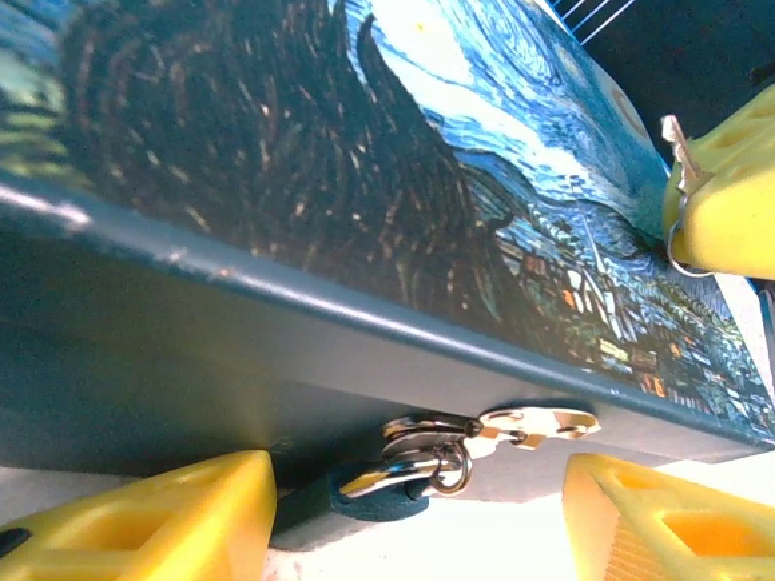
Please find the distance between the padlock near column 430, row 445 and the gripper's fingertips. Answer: Around 1.8 cm to the padlock near column 430, row 445.
